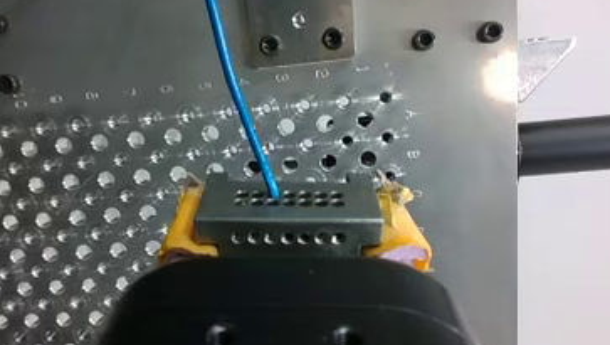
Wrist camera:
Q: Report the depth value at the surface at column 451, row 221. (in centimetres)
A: 26.1 centimetres
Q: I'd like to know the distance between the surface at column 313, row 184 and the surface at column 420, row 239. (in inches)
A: 1.2 inches
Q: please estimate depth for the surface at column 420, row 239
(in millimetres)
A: 131 millimetres
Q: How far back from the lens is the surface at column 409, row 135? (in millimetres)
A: 252 millimetres
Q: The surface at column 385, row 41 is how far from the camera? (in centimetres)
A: 24.3 centimetres
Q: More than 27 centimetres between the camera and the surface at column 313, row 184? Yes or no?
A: No
